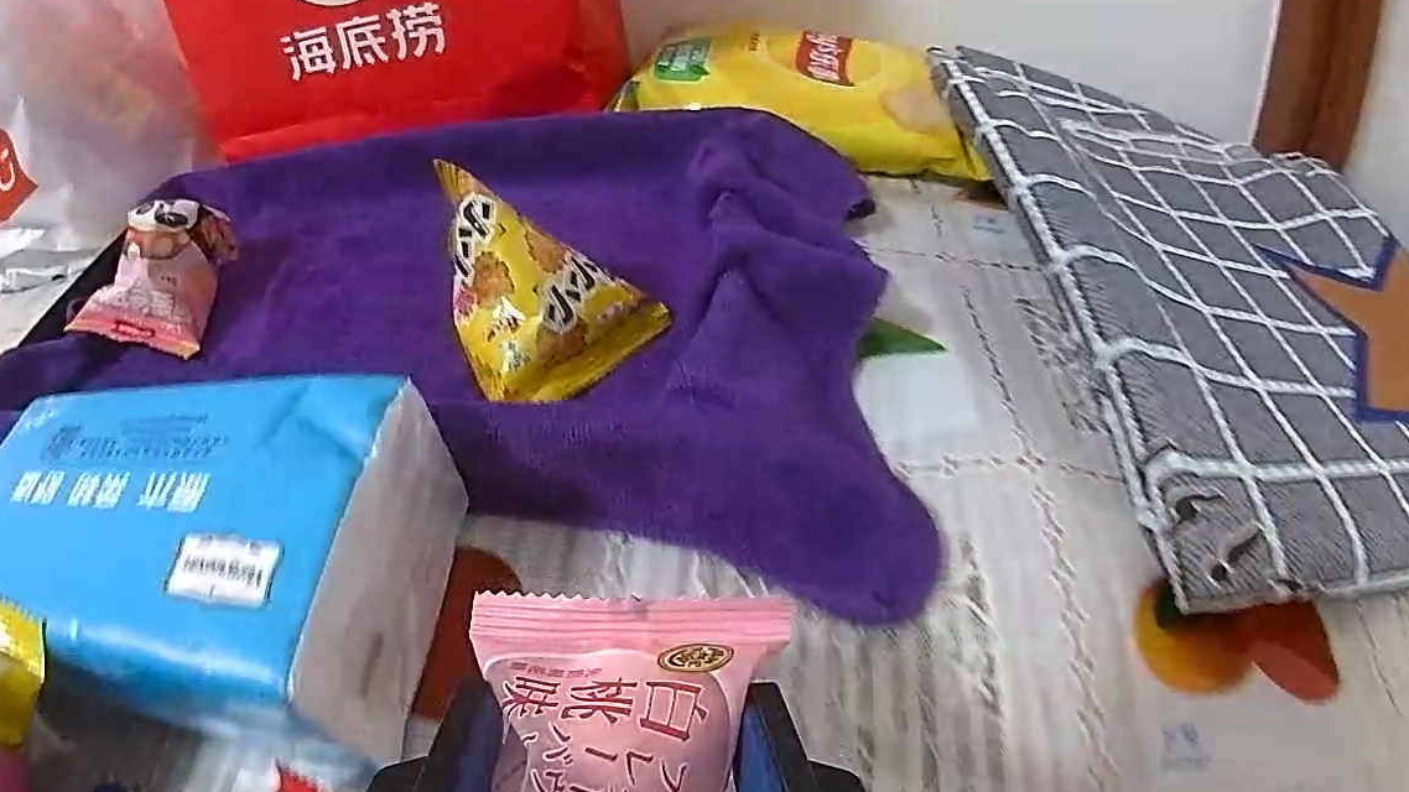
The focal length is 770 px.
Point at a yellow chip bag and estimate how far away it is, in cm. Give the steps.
Pixel: (542, 323)
Opposite edges: (470, 364), (555, 239)
Span in the image = sqrt((555 - 470)**2 + (364 - 239)**2) = 151 px
Physical span ~ 4.8 cm
Distance from the camera = focal length * physical span / span in the image = 770 * 4.8 / 151 = 24.5 cm
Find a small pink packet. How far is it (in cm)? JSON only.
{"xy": [618, 697], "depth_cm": 11.5}
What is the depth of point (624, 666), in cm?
11.8
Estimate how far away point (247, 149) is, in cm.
36.5
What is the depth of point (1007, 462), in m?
0.209
